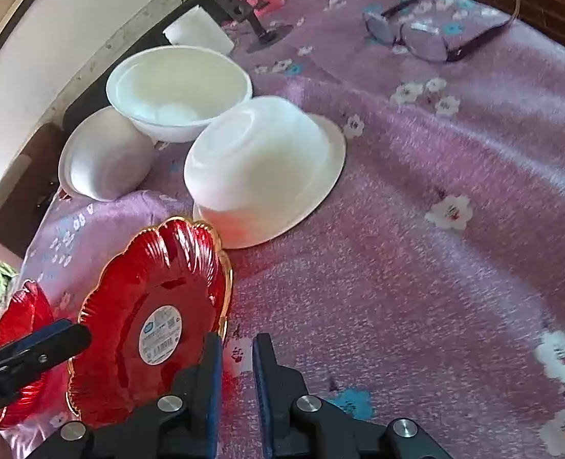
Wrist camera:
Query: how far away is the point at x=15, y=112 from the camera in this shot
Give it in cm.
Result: ~148.7 cm
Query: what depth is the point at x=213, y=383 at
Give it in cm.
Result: ~8.4 cm
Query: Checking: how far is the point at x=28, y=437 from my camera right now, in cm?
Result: ~18.6 cm
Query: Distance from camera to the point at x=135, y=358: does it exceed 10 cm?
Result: Yes
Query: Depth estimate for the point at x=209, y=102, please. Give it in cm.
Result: ~31.9 cm
